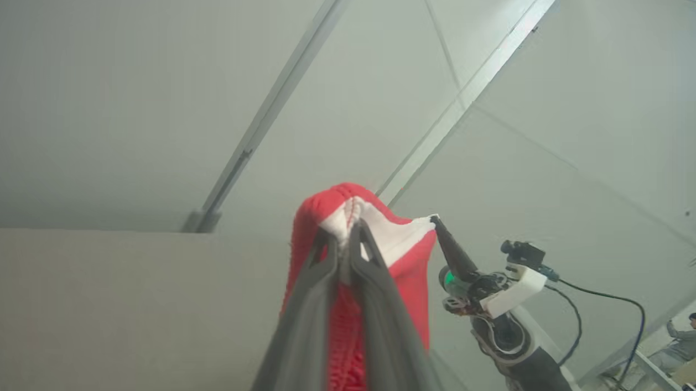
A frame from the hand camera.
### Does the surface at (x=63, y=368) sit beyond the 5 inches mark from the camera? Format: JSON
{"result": true}

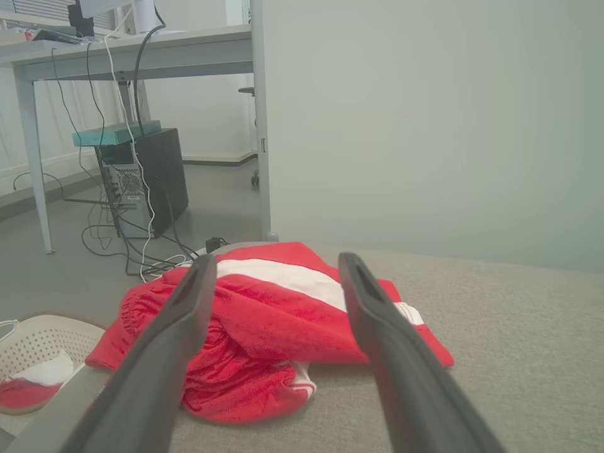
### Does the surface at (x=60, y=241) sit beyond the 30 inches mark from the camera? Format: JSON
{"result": true}

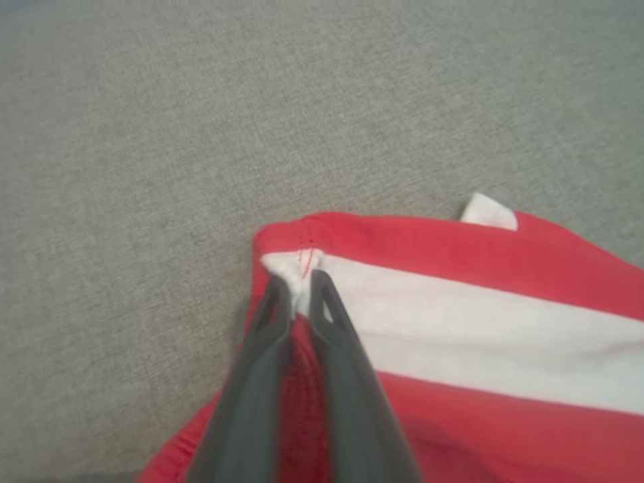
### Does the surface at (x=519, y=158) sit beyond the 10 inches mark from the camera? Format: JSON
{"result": false}

